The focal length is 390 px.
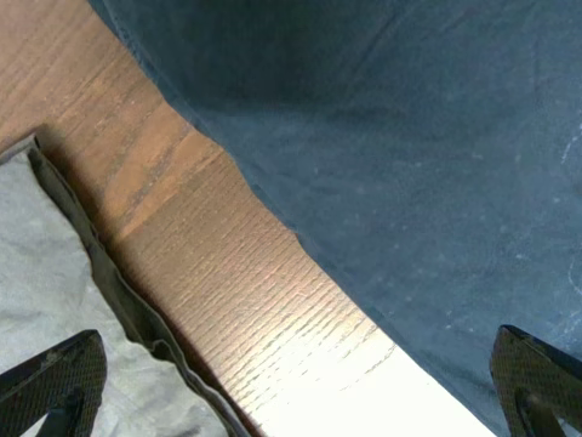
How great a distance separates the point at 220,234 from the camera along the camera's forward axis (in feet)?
0.813

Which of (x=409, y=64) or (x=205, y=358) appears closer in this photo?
(x=409, y=64)

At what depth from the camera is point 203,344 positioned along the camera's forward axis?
25.5 centimetres

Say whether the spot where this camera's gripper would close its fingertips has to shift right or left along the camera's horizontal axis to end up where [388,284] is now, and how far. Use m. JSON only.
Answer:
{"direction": "right", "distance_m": 0.058}

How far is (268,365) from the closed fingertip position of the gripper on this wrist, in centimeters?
17.0

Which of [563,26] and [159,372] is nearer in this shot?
[563,26]

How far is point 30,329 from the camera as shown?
26.5 cm

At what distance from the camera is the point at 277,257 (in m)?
0.246

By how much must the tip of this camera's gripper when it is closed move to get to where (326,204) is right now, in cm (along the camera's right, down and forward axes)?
(2.1, -4.3, 13.9)

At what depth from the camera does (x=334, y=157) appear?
0.750 ft

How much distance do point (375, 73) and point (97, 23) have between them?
17.3 centimetres

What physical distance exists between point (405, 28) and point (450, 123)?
0.190 feet

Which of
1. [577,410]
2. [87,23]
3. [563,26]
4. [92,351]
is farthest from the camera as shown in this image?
[87,23]

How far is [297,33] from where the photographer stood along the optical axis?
0.727 feet

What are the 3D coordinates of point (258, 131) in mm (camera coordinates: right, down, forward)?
(-19, -51, 231)

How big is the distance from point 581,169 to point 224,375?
0.809 ft

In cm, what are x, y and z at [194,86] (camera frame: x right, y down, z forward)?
(-5.6, -7.7, 23.1)

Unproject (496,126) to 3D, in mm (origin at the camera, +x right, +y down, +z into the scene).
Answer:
(115, -51, 218)

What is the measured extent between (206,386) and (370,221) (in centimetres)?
15.0

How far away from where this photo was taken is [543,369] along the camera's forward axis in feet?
0.251

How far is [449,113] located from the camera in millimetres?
219

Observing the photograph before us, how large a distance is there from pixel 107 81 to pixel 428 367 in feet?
0.875

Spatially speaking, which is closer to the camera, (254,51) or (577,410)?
(577,410)

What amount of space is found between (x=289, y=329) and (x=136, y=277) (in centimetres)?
10.4

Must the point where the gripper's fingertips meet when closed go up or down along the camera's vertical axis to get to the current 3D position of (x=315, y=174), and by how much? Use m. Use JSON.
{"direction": "up", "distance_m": 0.060}

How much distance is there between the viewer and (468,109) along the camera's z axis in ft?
0.715

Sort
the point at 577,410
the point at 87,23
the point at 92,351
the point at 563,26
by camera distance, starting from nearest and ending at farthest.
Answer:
the point at 577,410 < the point at 92,351 < the point at 563,26 < the point at 87,23
